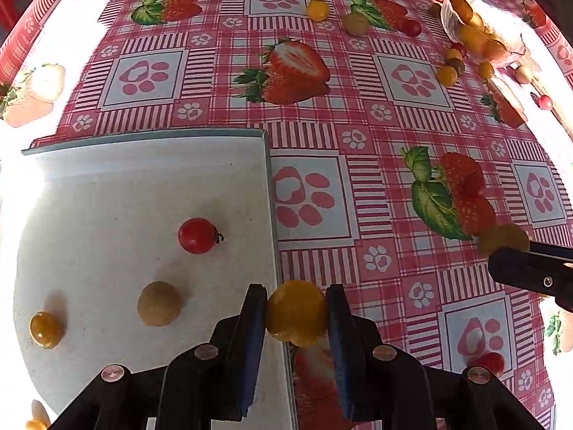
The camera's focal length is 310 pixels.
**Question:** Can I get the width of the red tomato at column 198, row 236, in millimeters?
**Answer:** 23 mm

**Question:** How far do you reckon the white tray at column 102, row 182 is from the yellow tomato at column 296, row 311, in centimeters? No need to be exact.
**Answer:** 17 cm

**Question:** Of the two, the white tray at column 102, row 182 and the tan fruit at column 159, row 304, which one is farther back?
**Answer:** the white tray

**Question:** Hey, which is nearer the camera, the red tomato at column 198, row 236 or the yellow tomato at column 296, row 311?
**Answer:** the yellow tomato

